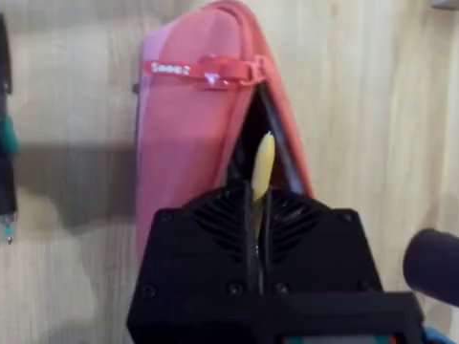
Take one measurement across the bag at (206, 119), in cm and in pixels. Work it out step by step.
Actual size ≈ 9.8 cm
Edges: (137, 146), (284, 91)
Size in the image = √((284 - 137)² + (146 - 91)²) = 157 px
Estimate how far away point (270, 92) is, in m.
0.20
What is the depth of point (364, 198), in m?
0.36
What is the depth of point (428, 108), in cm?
39.3
